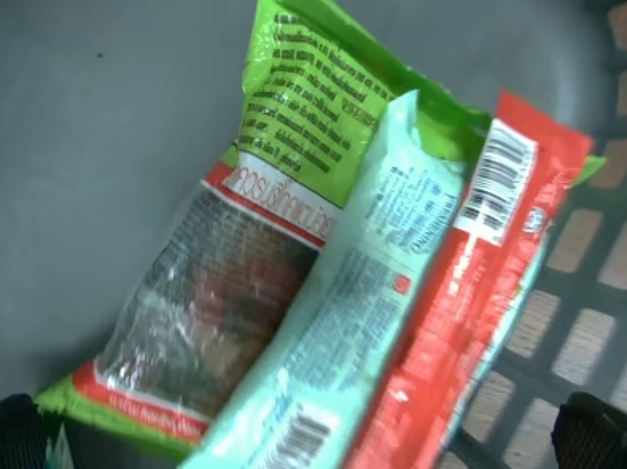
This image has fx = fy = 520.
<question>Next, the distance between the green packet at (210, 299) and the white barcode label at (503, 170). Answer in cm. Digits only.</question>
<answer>9.3</answer>
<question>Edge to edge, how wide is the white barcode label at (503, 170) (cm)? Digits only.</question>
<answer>1.5</answer>
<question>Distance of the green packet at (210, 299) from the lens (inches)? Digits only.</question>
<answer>6.1</answer>
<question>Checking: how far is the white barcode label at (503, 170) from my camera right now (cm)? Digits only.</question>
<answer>14.5</answer>
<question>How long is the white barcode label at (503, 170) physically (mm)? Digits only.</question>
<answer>32</answer>
